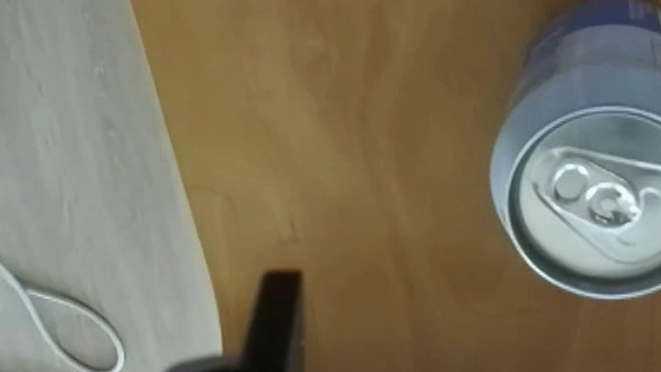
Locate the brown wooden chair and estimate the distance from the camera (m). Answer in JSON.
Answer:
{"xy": [338, 76], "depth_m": 0.350}

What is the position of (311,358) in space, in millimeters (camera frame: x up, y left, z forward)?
(-81, 9, 406)

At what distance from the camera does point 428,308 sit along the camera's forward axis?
39.1 cm

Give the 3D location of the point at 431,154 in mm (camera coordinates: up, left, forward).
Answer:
(13, -42, 358)

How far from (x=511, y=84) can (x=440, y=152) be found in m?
0.04

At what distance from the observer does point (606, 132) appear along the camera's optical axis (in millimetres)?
247

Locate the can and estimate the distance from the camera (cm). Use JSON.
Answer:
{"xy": [613, 180], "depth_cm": 25.3}

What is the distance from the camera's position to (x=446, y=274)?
0.38m

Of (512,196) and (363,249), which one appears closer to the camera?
(512,196)

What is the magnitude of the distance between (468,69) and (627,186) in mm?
105

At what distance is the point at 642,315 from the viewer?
371 millimetres

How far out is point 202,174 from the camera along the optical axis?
0.38m

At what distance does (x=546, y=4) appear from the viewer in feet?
1.06

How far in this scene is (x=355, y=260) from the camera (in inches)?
15.19

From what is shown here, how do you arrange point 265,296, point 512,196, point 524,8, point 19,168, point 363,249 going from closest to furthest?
1. point 265,296
2. point 512,196
3. point 524,8
4. point 363,249
5. point 19,168

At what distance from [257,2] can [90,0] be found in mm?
651

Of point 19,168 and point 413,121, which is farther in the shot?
point 19,168

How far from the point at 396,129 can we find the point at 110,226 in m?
0.75

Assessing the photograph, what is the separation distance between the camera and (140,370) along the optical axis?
3.661ft
